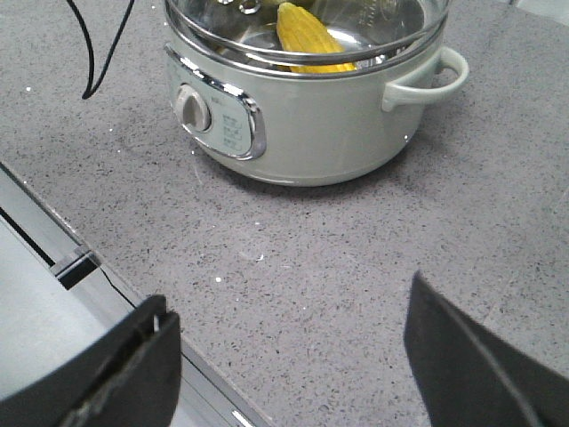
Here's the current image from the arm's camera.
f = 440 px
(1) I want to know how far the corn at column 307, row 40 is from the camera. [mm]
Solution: approximately 405 millimetres
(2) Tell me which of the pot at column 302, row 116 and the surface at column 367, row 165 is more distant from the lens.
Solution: the surface at column 367, row 165
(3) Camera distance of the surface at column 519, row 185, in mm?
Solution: approximately 423 millimetres
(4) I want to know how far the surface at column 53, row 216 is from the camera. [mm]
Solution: approximately 403 millimetres
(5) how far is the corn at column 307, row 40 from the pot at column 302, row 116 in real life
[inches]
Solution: approximately 4.6 inches
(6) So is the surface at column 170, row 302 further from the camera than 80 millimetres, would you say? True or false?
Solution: true
